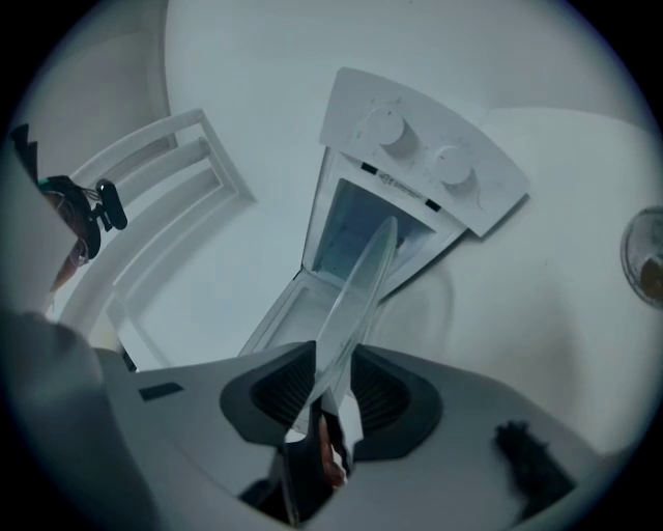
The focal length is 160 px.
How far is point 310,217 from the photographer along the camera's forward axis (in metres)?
0.296

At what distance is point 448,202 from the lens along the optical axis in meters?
0.152

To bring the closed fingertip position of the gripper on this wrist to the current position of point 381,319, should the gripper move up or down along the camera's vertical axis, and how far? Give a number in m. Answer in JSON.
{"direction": "down", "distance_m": 0.081}

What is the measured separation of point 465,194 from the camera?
0.441 ft

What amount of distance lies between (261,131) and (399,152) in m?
0.709

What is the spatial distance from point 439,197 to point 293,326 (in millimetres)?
371

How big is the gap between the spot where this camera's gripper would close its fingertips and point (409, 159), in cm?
19.0

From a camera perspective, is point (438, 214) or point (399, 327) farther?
point (399, 327)

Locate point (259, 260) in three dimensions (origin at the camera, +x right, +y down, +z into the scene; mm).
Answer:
(-357, -25, 702)

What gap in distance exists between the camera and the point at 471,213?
0.145 m

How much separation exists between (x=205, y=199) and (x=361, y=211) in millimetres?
1024

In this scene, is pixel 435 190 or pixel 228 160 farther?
pixel 228 160

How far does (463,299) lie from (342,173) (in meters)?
0.243

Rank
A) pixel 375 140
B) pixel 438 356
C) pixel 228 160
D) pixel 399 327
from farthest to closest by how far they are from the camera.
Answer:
pixel 228 160
pixel 399 327
pixel 438 356
pixel 375 140

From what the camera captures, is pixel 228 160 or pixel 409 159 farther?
pixel 228 160

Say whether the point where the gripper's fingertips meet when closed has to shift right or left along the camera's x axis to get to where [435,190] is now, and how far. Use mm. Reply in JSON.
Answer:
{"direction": "right", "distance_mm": 121}

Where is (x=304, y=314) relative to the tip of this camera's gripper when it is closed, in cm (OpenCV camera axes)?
(-6.9, 6.9, 27.2)

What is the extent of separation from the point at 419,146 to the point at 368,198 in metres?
0.365

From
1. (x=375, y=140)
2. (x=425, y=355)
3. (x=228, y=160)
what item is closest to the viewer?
(x=375, y=140)

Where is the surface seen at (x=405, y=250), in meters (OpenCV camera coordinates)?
(0.170, -0.038, 0.355)

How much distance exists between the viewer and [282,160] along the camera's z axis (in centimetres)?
59.3

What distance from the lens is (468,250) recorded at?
0.194 meters

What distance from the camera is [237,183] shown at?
0.826 meters

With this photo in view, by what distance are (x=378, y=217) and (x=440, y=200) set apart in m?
0.365

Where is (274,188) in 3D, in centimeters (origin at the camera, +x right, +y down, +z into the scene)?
(-31.5, -40.6, 73.6)

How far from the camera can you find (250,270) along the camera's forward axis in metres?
0.667

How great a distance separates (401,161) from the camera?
0.143 meters
